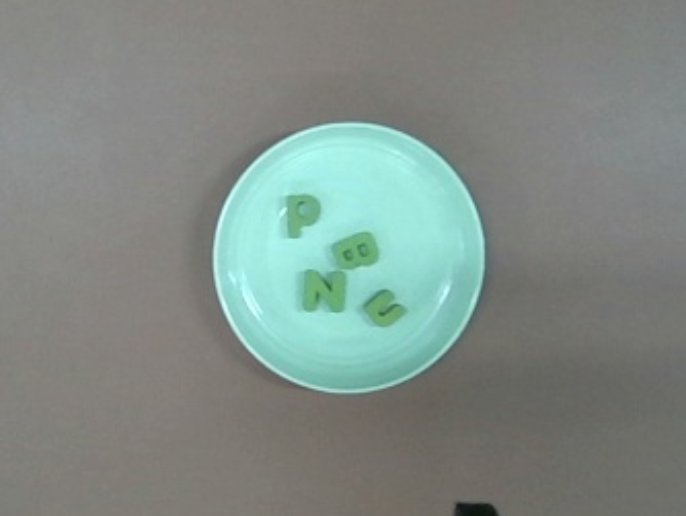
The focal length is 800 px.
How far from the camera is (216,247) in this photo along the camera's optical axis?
57.5 centimetres

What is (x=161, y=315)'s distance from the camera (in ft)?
1.97

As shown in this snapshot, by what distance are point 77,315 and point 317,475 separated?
22.4cm

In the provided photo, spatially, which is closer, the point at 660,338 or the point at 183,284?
the point at 183,284

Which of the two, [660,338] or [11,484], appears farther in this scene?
[660,338]

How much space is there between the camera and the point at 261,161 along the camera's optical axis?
0.58 metres

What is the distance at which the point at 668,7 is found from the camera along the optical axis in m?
0.63

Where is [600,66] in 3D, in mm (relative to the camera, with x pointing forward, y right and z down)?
(628, 196, -147)

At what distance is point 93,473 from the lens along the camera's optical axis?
0.60 metres

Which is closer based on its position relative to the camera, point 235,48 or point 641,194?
point 235,48

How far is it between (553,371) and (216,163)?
0.31 metres

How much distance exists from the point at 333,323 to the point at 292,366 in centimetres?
4.6

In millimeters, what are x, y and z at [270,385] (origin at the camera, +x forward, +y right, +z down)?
(616, -58, 98)

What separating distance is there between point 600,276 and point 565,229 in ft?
0.15

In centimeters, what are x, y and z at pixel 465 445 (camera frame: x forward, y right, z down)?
(63.9, 9.4, 14.7)

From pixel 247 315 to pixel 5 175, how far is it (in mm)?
211

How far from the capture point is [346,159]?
0.60m

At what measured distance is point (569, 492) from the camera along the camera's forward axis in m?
0.65

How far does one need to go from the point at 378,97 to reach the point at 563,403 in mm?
280

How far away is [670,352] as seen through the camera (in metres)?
0.65

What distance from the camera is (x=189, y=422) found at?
2.002 feet
